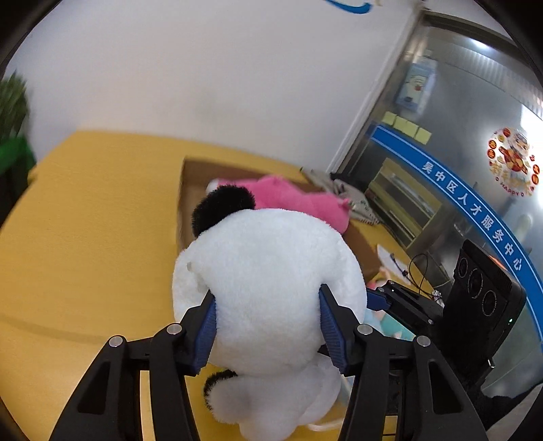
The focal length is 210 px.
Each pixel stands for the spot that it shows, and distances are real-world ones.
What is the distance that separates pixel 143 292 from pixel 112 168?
406 mm

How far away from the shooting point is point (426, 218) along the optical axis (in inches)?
30.48

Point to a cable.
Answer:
[396, 261]

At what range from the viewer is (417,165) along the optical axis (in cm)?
79.9

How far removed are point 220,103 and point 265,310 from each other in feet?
2.86

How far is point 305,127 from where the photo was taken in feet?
3.06

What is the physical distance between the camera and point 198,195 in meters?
0.49

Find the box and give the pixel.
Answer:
[185, 190]

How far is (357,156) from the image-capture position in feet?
3.64

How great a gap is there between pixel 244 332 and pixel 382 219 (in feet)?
3.56

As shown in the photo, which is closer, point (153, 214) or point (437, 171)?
point (153, 214)

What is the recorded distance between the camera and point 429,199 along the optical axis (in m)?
0.76

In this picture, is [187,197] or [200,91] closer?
[187,197]

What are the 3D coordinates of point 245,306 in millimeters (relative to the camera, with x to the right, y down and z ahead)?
(-13, 39, 108)

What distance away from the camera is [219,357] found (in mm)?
111

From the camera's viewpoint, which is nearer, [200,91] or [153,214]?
[153,214]

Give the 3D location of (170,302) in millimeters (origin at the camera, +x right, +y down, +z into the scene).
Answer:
(-146, 102, 275)

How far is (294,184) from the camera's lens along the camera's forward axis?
0.62m

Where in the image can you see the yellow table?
[85, 237]

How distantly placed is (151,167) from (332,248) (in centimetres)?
58.0

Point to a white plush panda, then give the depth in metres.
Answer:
[268, 271], 0.113 metres
